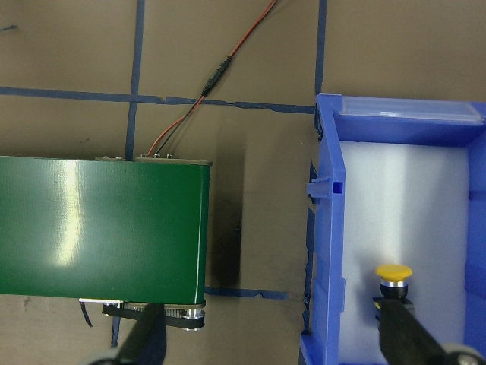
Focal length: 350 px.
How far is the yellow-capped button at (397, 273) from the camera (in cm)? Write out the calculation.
Actual span ≈ 3.8 cm
Edge pixels: (376, 273), (411, 273)
Apparent span = 411 - 376 = 35 px
Depth = focal length · actual span / apparent span = 350 · 3.8 / 35 = 38.0 cm
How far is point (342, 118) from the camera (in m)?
0.385
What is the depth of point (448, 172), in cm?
42.3
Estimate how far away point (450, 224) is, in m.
0.421
